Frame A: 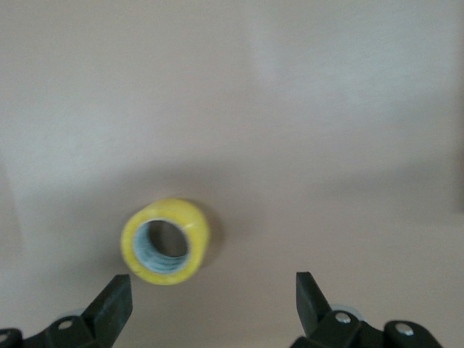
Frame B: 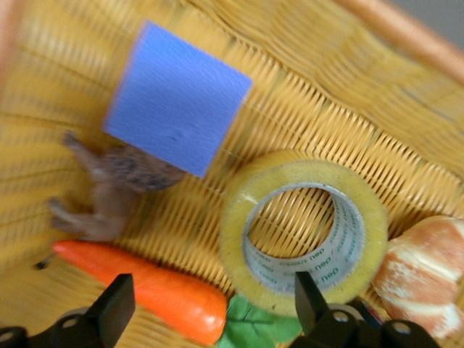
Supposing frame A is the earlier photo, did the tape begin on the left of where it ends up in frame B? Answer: yes
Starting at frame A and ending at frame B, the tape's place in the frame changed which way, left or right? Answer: right
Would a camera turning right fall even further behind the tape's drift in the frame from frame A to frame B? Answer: no
